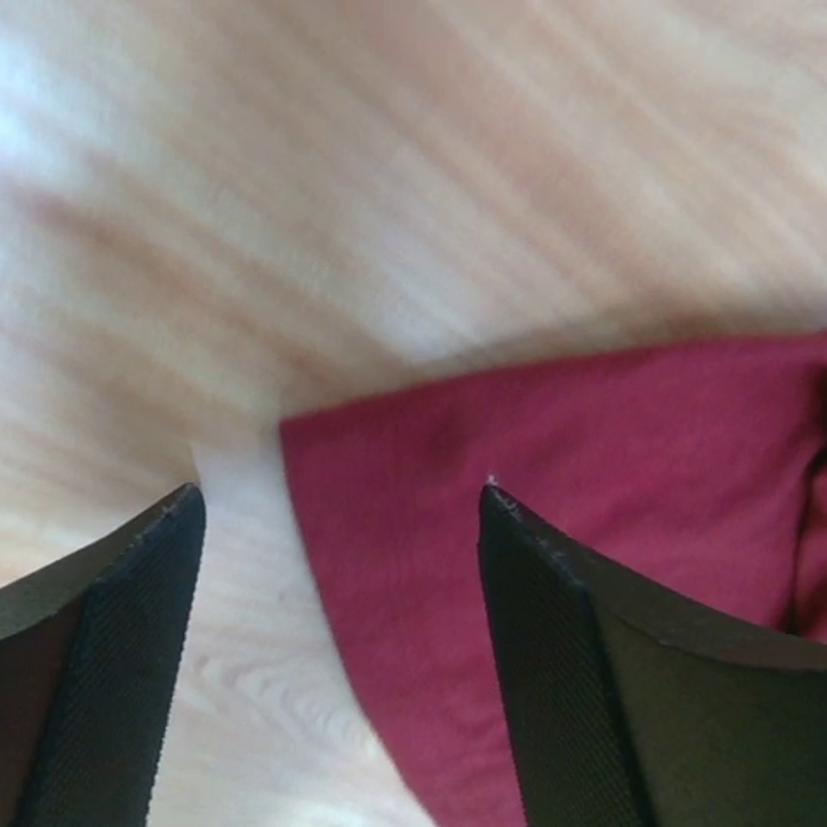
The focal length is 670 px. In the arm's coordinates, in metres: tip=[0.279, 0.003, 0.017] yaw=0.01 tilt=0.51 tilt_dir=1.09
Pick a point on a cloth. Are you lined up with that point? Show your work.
Cloth: at (715, 464)
Going straight down, the gripper lands at: (326, 489)
Gap right in the image ≈ 0.113 m
Gap up in the image ≈ -0.008 m, ignoring height (the point only appears above the landing spot because of the viewpoint)
Image right, in the arm's axes = (cos(yaw), sin(yaw)) = (cos(0.01), sin(0.01)) = (1.000, 0.010)
Image up, in the arm's axes = (-sin(yaw), cos(yaw)) = (-0.010, 1.000)
Move = gap right × image right + gap up × image up = 0.113 × (1.000, 0.010) + (-0.008) × (-0.010, 1.000) = (0.113, -0.007) m
New position = tip + move = (0.279, 0.003) + (0.113, -0.007) = (0.392, -0.004) m
Length of the move = √(0.113² + (-0.007)²) = 0.113 m
Lined up (within 0.02 m)? 0.113 ≥ 0.02, so no
